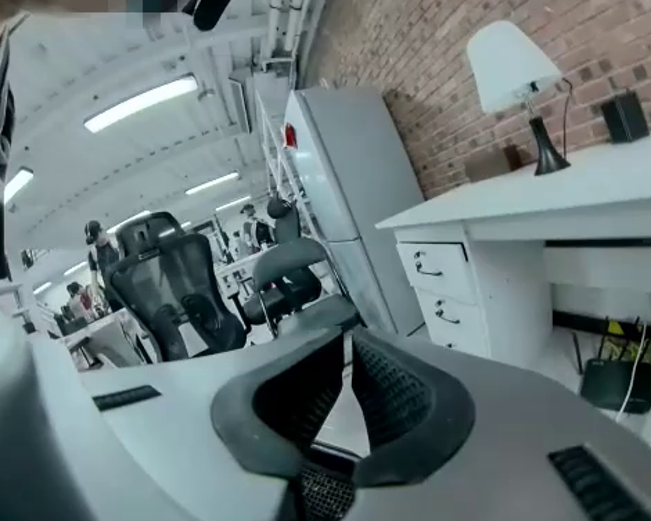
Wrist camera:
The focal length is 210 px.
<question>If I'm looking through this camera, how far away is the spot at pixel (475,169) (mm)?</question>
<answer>675 mm.</answer>
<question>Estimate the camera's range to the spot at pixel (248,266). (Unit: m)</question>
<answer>2.197 m, roughly.</answer>
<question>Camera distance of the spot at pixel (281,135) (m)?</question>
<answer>Roughly 1.440 m from the viewpoint.</answer>
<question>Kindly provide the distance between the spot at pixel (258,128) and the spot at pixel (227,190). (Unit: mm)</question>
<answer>Just about 1405 mm.</answer>
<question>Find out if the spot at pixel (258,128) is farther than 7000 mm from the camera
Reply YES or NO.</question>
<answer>NO</answer>
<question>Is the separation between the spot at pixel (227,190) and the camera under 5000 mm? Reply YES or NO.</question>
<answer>YES</answer>
